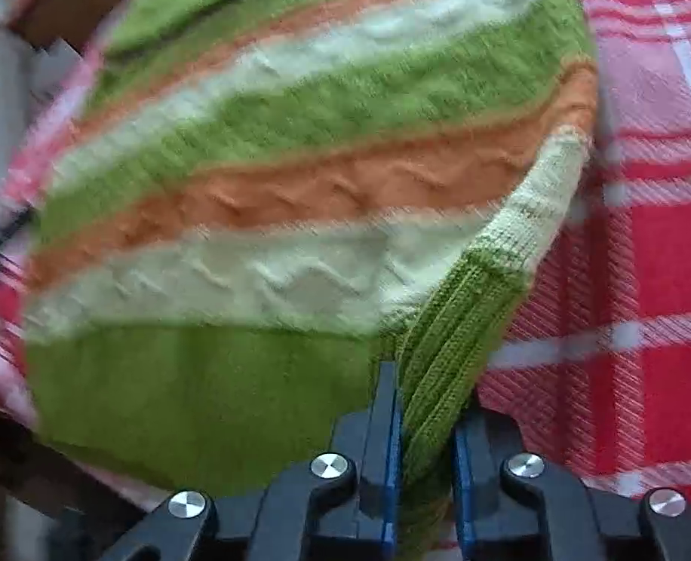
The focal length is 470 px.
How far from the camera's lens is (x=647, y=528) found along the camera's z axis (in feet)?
0.178

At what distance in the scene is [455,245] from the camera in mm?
131

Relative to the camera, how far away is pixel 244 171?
194 millimetres

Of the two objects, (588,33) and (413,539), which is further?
(588,33)

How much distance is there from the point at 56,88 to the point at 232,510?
7.174 ft

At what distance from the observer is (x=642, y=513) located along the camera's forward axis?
5.8 cm

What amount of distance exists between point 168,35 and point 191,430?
329 mm

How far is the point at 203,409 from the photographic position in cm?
15.9

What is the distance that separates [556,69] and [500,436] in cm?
11.4

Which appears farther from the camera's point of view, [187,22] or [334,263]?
[187,22]

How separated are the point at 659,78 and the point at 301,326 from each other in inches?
5.66

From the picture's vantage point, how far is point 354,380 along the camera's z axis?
135 mm

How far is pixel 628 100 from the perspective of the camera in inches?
4.58

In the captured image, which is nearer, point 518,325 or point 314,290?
point 518,325

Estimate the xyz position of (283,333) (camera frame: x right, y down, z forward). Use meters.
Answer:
(-0.021, 0.018, 0.152)

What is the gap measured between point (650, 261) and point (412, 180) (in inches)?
3.11

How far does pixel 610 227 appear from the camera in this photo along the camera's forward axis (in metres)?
0.107

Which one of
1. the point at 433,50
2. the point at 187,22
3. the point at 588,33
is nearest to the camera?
the point at 588,33

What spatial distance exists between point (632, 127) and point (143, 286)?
0.683 ft

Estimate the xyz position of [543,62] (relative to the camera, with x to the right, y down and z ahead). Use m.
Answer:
(0.064, -0.073, 0.133)

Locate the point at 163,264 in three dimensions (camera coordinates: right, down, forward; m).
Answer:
(-0.084, -0.006, 0.201)

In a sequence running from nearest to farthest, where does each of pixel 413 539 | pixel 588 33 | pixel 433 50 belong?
pixel 413 539, pixel 588 33, pixel 433 50

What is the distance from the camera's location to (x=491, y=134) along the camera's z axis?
13.7 centimetres
